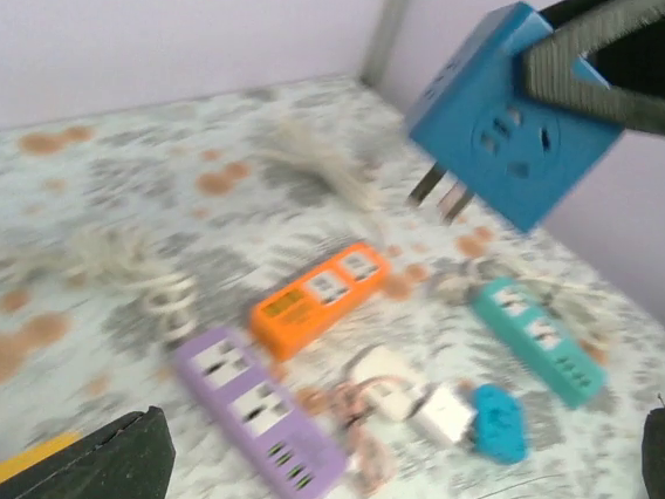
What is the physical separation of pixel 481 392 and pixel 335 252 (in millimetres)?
223

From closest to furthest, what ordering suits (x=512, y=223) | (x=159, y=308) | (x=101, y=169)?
(x=512, y=223), (x=159, y=308), (x=101, y=169)

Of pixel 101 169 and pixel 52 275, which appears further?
pixel 101 169

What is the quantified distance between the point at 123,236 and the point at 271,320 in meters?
0.148

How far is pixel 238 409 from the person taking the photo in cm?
39.3

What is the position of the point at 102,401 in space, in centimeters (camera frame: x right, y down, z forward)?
(-17.3, 11.5, 40.5)

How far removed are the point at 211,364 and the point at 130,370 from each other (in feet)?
0.222

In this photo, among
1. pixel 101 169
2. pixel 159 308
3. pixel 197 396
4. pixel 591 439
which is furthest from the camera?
pixel 101 169

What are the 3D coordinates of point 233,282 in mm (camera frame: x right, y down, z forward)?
(-96, 33, 515)

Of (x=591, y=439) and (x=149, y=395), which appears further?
(x=591, y=439)

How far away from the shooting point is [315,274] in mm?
506

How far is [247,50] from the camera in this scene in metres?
0.722

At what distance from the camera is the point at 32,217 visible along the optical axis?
1.672 ft

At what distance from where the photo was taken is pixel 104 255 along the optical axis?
1.493 ft

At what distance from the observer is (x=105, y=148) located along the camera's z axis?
23.70 inches

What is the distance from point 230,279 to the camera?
1.696 feet

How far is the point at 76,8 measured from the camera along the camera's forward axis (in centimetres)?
54.3

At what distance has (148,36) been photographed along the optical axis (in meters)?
0.612

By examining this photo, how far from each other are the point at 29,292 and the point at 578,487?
0.516m

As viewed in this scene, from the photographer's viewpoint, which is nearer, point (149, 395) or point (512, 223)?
point (512, 223)

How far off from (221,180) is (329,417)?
311mm

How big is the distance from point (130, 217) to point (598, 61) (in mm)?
470

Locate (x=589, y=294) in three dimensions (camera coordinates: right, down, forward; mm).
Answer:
(319, 56, 594)
